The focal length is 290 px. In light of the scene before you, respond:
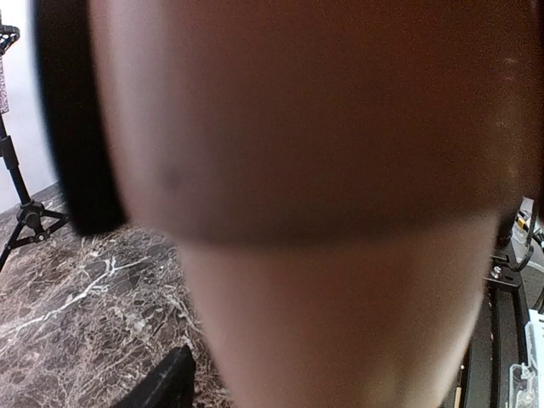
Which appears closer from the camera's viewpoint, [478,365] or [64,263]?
[478,365]

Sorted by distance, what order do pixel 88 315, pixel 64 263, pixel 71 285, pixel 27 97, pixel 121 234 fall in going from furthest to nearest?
1. pixel 27 97
2. pixel 121 234
3. pixel 64 263
4. pixel 71 285
5. pixel 88 315

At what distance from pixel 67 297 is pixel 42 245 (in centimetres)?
13.7

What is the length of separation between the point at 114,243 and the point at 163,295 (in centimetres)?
12.2

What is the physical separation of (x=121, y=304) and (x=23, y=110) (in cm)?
49.4

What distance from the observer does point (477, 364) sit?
0.535ft

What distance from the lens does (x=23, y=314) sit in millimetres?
219

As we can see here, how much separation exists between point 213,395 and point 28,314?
219 mm

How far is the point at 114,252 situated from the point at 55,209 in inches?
8.23

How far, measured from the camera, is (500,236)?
0.871 feet

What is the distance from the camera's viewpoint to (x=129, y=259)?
303mm

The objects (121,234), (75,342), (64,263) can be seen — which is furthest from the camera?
(121,234)

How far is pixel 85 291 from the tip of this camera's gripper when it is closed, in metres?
0.254

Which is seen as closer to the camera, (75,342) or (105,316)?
(75,342)

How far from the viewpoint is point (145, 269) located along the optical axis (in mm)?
289

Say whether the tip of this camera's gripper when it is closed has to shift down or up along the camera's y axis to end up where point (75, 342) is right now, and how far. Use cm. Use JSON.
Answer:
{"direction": "down", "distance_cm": 6.8}

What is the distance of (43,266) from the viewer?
287 mm

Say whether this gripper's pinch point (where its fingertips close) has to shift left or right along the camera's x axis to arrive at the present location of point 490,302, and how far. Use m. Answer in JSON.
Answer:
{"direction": "right", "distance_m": 0.221}

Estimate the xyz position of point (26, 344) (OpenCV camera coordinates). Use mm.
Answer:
(-225, 132, 189)

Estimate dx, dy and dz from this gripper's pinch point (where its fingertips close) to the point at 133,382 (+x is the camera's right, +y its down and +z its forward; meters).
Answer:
(-0.101, 0.079, 0.084)

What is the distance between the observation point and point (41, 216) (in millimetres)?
306

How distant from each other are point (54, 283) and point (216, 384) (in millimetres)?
223

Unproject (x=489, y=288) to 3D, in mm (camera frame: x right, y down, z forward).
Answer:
(232, 86, 232)

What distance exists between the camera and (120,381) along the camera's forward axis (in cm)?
17.5

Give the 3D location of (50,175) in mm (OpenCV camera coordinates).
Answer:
(-476, -66, 525)

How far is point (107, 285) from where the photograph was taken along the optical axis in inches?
10.48

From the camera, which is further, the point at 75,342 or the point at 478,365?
the point at 75,342
